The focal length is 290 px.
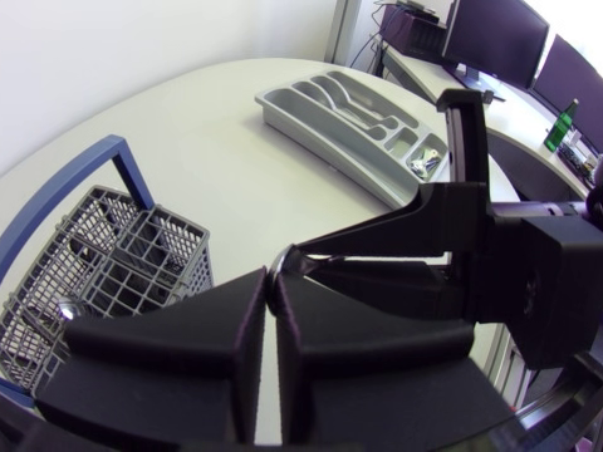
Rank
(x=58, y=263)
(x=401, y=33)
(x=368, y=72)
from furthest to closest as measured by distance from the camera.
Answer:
(x=368, y=72)
(x=401, y=33)
(x=58, y=263)

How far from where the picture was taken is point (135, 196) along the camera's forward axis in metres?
0.219

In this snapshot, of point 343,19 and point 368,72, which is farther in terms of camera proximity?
point 368,72

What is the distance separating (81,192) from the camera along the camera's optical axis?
36.3cm

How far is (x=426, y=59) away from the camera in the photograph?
1063 mm

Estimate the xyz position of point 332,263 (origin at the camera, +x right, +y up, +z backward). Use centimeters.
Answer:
(1.5, -1.8, -14.1)

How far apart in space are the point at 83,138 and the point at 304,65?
63.5 centimetres

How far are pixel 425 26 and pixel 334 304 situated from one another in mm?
1328

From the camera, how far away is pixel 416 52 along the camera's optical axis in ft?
3.368

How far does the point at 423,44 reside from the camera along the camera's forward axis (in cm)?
99.9

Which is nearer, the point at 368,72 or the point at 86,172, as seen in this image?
the point at 86,172

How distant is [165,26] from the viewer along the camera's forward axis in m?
0.502

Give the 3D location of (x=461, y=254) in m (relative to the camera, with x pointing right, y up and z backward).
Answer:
(0.076, -0.014, -0.119)

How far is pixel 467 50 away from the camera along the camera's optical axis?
85.2cm

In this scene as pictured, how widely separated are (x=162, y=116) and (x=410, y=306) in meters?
0.575

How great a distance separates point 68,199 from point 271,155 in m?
0.366

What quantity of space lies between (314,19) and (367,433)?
1254mm

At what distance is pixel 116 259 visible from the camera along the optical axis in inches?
8.08

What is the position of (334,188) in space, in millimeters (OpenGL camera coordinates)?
(56, 61, -467)

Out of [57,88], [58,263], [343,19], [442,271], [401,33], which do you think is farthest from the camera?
[401,33]

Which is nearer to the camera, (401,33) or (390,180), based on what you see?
(390,180)

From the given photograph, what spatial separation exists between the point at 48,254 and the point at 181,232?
5.39 inches

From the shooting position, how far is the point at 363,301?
0.129m
